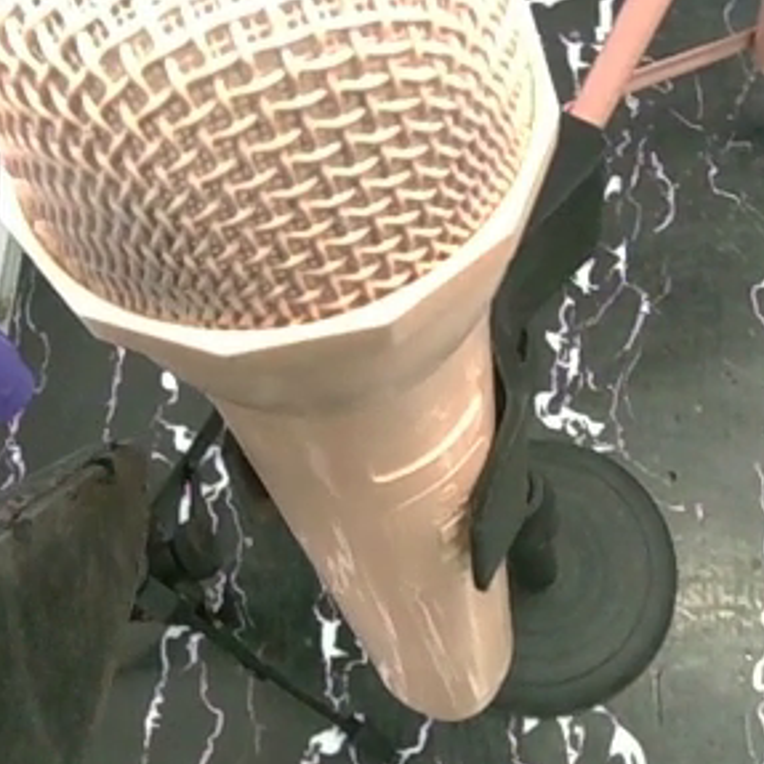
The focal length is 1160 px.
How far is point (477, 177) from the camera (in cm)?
9.1
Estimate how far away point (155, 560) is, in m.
0.394
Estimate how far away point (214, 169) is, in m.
0.080
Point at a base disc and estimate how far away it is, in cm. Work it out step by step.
Pixel: (594, 618)
Endpoints: (574, 711), (612, 461)
Span in the image = √((612 − 574)² + (711 − 461)²) = 253 px
True span ≈ 9.9 cm
Distance from the camera = focal length × true span ÷ span in the image = 1160 × 9.9 ÷ 253 = 45.4 cm
